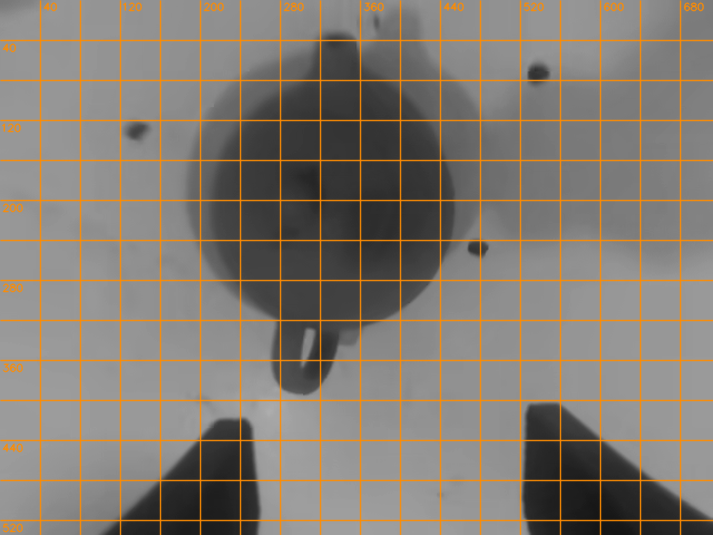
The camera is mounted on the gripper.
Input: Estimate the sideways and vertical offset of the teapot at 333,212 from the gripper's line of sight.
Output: 0.7 centimetres to the left; 0.8 centimetres up
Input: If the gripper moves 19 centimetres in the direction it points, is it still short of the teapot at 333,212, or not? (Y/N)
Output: N
